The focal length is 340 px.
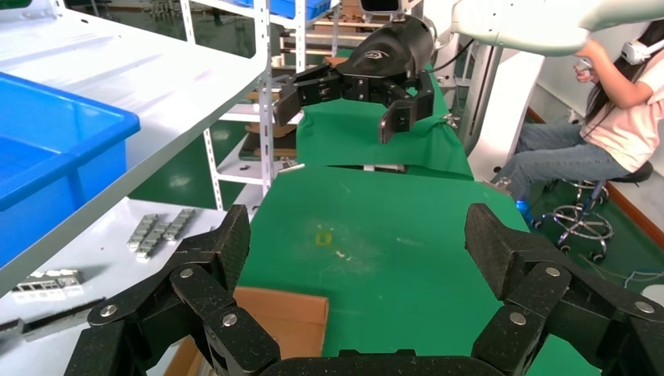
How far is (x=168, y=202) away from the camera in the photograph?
6.934 feet

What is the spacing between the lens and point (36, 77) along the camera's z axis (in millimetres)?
472

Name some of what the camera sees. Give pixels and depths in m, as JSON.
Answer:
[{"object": "person", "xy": [611, 117], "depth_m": 1.536}, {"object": "box", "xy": [283, 321], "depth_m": 0.527}]

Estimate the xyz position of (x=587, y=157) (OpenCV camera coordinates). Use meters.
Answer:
(1.199, -0.166, 1.588)

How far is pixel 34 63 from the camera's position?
50.1 cm

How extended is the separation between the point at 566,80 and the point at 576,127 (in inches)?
60.46

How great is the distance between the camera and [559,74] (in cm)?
316.7

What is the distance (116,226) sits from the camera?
0.872 meters

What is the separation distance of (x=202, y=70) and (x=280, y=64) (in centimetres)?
182.6

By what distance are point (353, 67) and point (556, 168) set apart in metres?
1.700

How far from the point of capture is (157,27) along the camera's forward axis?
14.780ft

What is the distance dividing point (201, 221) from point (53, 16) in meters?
0.522

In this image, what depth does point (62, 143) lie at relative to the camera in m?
0.358

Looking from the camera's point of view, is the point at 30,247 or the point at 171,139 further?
the point at 171,139

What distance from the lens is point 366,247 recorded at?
2.209ft

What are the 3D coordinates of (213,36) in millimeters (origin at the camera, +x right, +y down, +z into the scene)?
(-1636, -2136, 4639)

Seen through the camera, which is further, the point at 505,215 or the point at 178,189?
the point at 178,189

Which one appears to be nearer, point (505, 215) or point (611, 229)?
point (505, 215)
